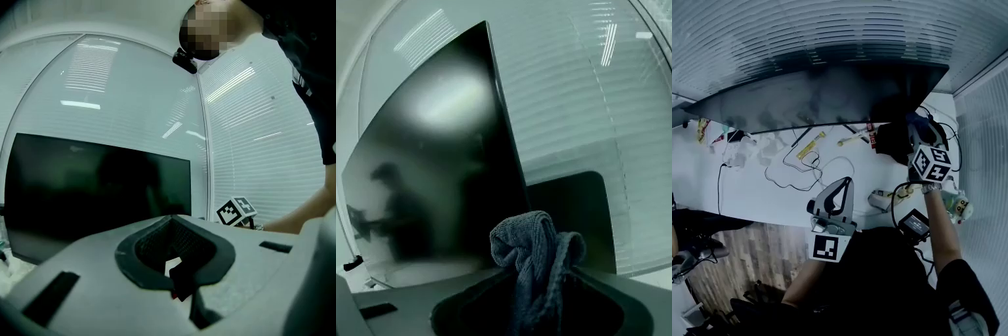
* **the cloth at pixel 532,248 camera depth:** 83 millimeters
* **the surface at 629,173 camera depth:** 229 millimeters
* **the surface at 647,136 camera depth:** 207 millimeters
* **the surface at 561,114 camera depth:** 288 millimeters
* **the surface at 599,289 camera depth:** 42 millimeters
* **the surface at 530,147 camera depth:** 328 millimeters
* **the surface at 560,225 observed depth:** 243 millimeters
